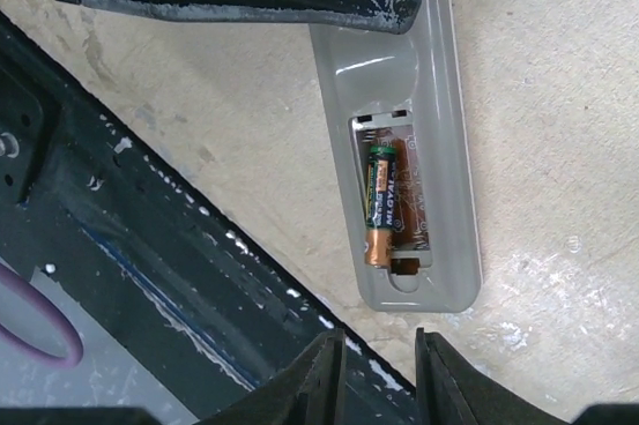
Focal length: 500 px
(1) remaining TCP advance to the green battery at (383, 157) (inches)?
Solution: Approx. 2.3 inches.
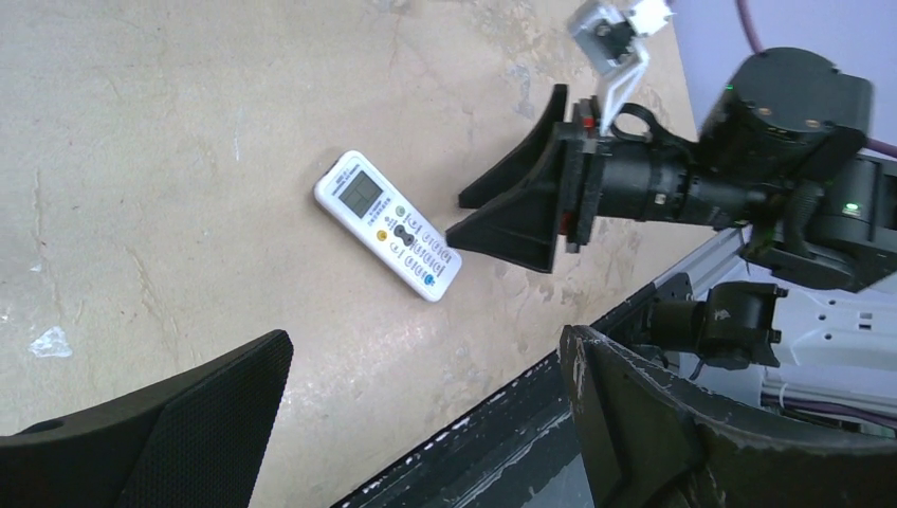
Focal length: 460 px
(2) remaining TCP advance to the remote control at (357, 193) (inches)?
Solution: Approx. 6.8 inches.
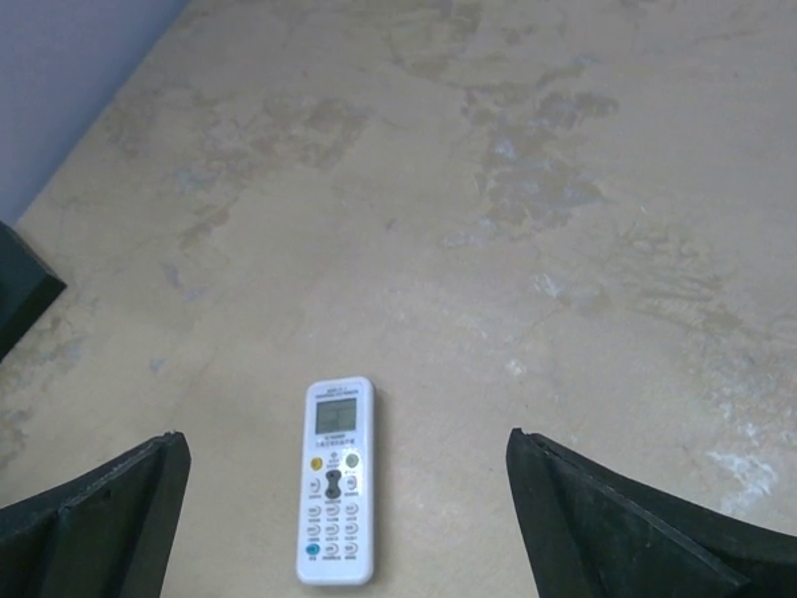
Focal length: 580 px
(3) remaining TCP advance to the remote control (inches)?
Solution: Approx. 4.4 inches.
